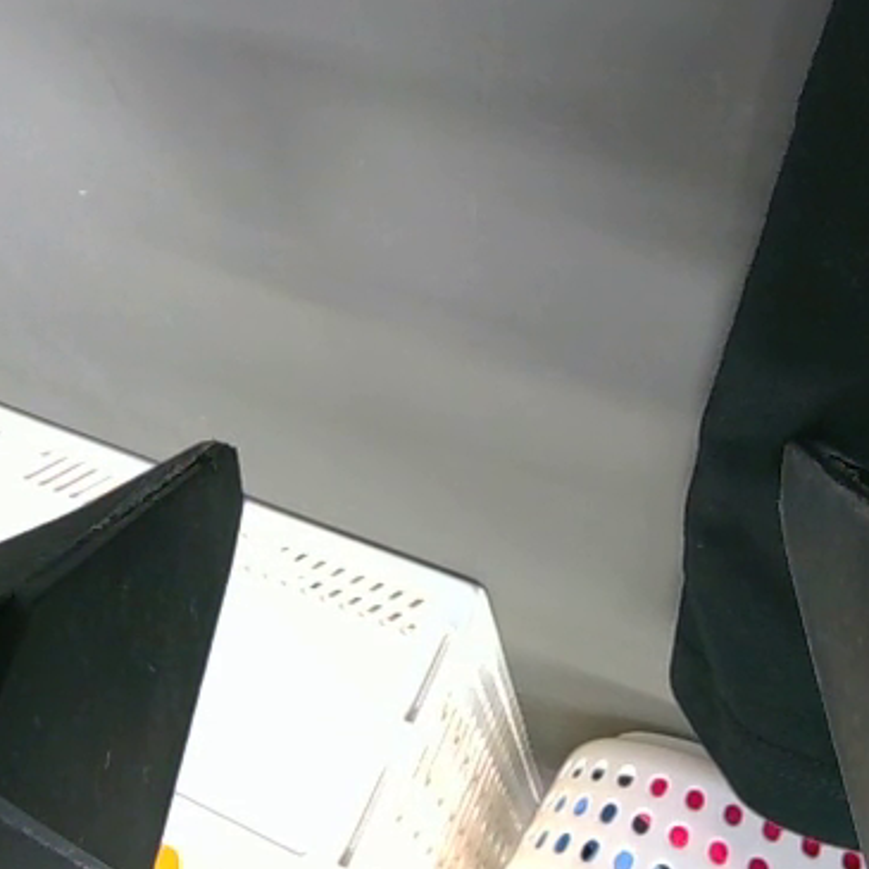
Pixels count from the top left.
To put the white basket seen at x=639, y=829 at the image centre by sliding the object itself, should it move right or left?

left

Which vertical edge of the picture, right or left, is furthest from the white basket seen at x=639, y=829?

left

